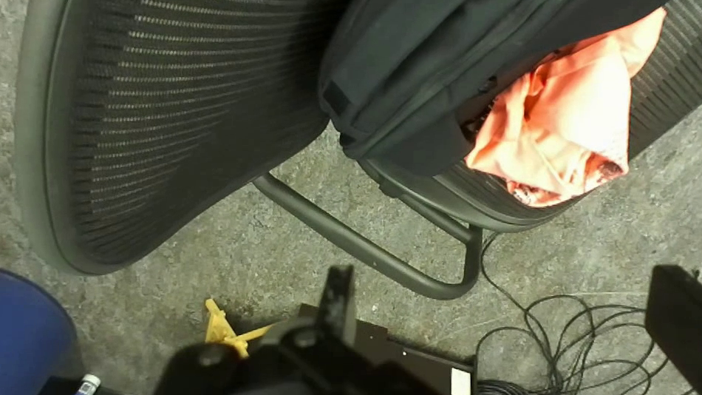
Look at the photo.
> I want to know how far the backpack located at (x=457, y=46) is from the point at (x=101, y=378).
about 2.28 metres
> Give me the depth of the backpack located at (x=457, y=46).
about 0.35 metres
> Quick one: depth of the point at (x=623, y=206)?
about 1.30 metres
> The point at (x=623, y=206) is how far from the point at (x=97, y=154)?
about 1.27 metres
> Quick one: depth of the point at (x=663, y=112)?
about 0.76 metres
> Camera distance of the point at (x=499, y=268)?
about 1.48 metres
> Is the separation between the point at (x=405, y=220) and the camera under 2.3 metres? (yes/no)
yes
